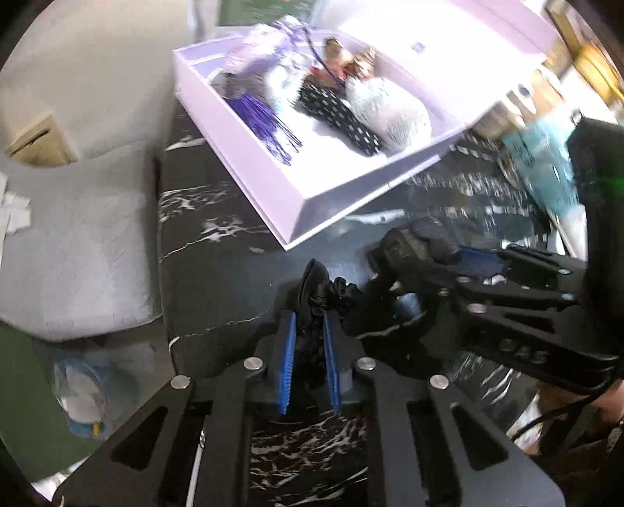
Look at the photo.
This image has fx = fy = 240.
1. Which is nearer in depth, the spot at pixel (270, 240) or the black polka-dot pouch at (343, 117)? Format: JSON
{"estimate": "spot at pixel (270, 240)"}
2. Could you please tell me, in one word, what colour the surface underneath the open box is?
Black
3. i need the depth for the spot at pixel (468, 206)
In metres, please. Format: JSON
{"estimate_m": 0.260}
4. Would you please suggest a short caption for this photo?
Robot gripper tidying hair accessories
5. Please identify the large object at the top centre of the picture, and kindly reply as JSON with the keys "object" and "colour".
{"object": "open box", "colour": "lilac"}
6. Estimate the distance from the camera to the black scrunchie at (316, 291). In metres, please. Format: JSON
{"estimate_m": 0.149}
